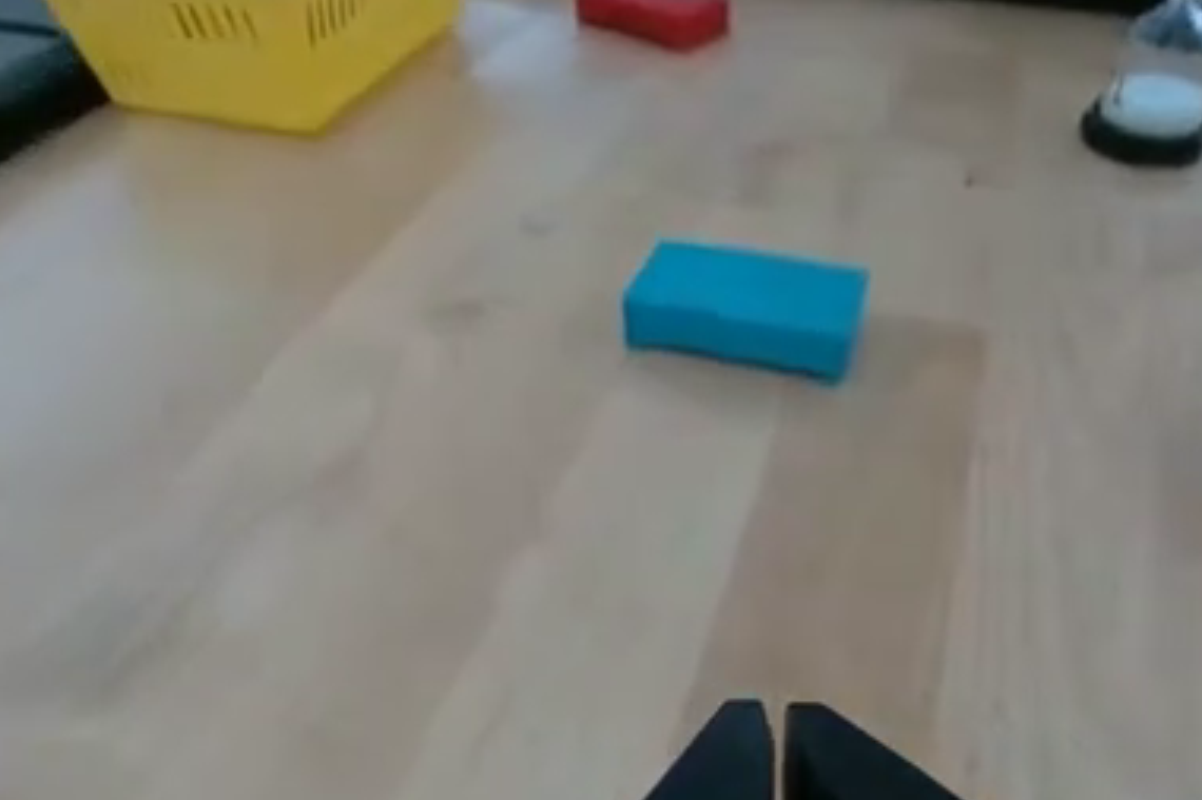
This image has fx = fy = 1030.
Query: Depth reading at the blue rectangle at (748, 308)?
[A] 956 mm [B] 273 mm [C] 1788 mm [D] 511 mm
Result: B
Query: Estimate the actual length of the blue rectangle at (748, 308).
[A] 96 mm [B] 62 mm
Result: B
